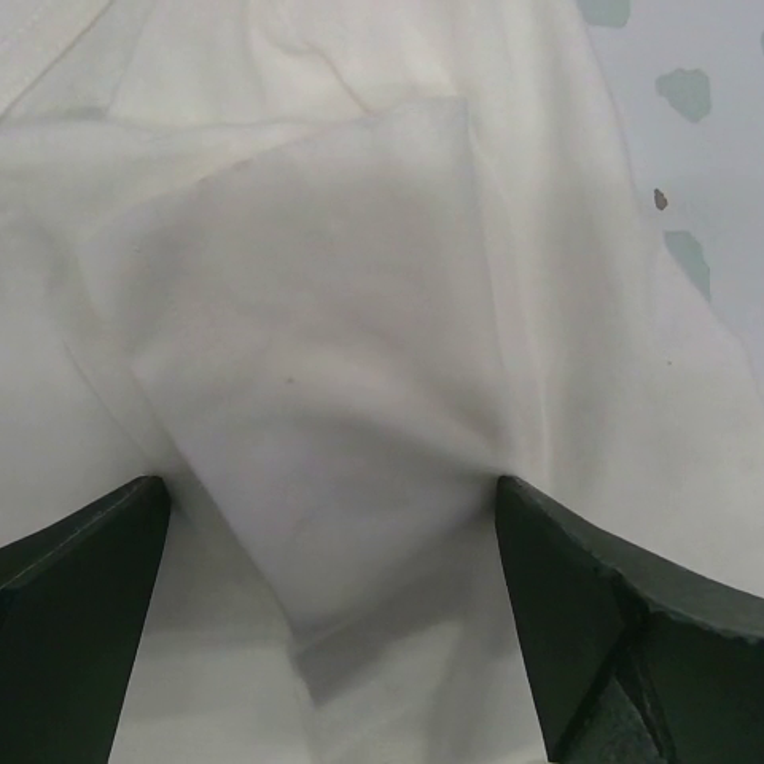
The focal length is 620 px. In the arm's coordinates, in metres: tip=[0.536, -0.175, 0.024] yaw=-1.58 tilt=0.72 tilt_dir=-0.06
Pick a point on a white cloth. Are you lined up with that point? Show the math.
White cloth: at (312, 258)
Going straight down, the gripper lands at: (329, 489)
Gap right in the picture: about -0.004 m
Gap up in the picture: about 0.054 m
Picture right, in the arm's axes = (cos(yaw), sin(yaw)) = (cos(-1.58), sin(-1.58)) = (-0.009, -1.000)
Picture up, in the arm's axes = (-sin(yaw), cos(yaw)) = (1.000, -0.009)
Move = gap right * picture right + gap up * picture up = -0.004 * (-0.009, -1.000) + 0.054 * (1.000, -0.009) = (0.054, 0.004) m
Target = tip + move = (0.536, -0.175) + (0.054, 0.004) = (0.590, -0.171) m
Length of the move = sqrt(0.054^2 + 0.004^2) = 0.054 m
Lined up (within 0.02 m)? 0.054 >= 0.02, so no
